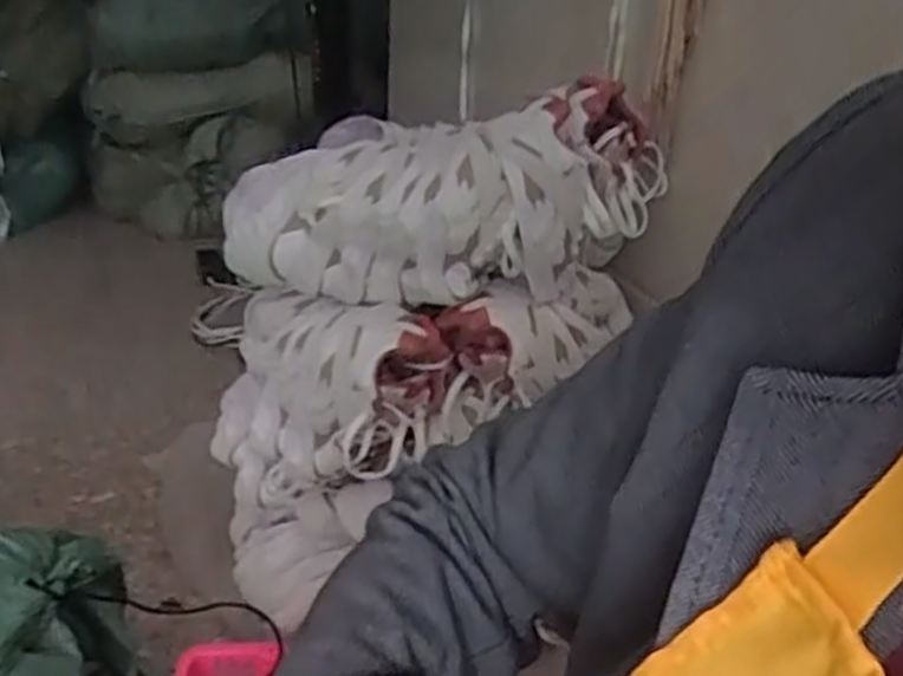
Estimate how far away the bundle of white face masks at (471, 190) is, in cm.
78.7
